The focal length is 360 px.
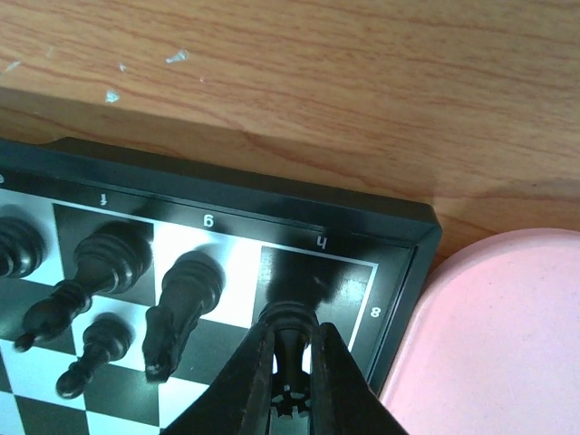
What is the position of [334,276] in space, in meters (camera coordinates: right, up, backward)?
(0.013, -0.017, -0.101)

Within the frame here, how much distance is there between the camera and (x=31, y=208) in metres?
0.105

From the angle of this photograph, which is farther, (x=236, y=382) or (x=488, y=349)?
(x=488, y=349)

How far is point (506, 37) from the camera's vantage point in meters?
0.085

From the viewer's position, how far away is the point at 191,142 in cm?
10.7

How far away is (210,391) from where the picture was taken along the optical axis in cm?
5.7

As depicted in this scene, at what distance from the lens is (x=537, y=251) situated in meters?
0.104

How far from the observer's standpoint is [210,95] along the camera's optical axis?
3.95 inches

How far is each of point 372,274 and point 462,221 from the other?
0.109 feet

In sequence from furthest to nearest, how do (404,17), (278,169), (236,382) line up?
1. (278,169)
2. (404,17)
3. (236,382)

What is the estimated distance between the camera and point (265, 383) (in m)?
0.068

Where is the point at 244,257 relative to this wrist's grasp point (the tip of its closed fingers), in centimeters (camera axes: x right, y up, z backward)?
(-1.4, 2.2, -0.7)

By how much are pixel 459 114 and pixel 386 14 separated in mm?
32

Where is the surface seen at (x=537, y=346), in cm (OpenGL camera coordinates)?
(8.4, -4.4, -11.9)

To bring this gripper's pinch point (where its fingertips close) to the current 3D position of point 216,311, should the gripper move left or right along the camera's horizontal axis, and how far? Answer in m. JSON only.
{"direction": "left", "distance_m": 0.025}

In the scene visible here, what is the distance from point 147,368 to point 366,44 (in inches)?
3.78

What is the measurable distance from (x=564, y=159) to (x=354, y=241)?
61 mm

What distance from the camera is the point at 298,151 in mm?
104

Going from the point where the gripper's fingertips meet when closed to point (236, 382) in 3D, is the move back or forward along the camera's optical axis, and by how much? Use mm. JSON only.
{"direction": "back", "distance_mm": 36}

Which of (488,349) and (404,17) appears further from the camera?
(488,349)

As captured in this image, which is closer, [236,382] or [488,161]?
[236,382]

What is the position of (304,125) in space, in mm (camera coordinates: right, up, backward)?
(4, 26, -100)

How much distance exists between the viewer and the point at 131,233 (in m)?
0.104

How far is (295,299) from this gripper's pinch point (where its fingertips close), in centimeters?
1.4

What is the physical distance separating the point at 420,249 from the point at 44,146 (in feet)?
0.354

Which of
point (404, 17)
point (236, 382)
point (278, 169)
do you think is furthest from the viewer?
point (278, 169)
